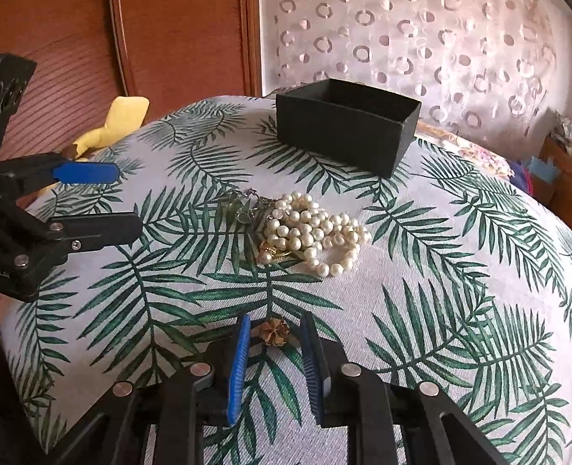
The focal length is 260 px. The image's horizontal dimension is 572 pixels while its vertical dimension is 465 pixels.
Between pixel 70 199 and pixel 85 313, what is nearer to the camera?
pixel 85 313

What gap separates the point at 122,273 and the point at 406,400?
17.6 centimetres

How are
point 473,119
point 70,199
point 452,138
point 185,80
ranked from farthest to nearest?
point 473,119 > point 452,138 > point 185,80 > point 70,199

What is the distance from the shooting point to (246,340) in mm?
99

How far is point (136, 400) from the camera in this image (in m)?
0.056

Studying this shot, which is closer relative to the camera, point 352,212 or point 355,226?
point 355,226

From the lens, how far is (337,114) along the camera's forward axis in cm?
21.1

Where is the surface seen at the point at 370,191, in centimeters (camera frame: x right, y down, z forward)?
(7.2, -3.6, 21.0)

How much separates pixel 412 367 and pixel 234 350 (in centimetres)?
9.1

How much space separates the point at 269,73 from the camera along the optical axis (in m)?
2.067

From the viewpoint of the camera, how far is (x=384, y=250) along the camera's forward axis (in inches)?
6.45

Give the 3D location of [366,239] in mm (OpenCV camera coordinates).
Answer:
(52, 4, 161)

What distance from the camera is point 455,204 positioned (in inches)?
7.99

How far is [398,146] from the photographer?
198 millimetres

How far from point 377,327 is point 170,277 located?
0.413 ft

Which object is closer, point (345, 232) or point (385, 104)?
point (345, 232)

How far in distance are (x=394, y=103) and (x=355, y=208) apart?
184 millimetres

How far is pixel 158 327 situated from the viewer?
12.4 cm

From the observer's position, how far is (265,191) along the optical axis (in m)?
0.207

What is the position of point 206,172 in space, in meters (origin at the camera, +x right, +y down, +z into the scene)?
(-0.075, -0.058, 0.233)

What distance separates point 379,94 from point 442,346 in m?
0.290

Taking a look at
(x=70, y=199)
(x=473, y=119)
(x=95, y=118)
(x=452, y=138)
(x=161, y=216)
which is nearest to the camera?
(x=161, y=216)

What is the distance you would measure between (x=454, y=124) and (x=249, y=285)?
2159 mm
